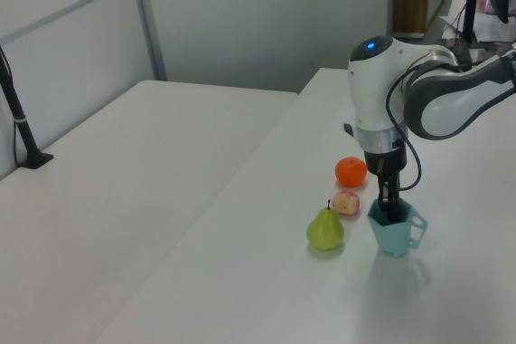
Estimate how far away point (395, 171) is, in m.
0.980
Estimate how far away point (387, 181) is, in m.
0.991
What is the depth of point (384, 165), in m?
0.970
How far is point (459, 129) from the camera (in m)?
0.825
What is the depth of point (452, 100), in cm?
78.8
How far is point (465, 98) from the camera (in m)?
0.789
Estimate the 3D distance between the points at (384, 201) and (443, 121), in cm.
22.5
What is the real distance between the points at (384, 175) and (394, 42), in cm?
23.4
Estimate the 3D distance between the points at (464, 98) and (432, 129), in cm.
6.2
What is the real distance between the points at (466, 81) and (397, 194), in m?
0.290
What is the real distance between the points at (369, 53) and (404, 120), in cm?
13.8
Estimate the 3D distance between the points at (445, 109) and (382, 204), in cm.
25.2
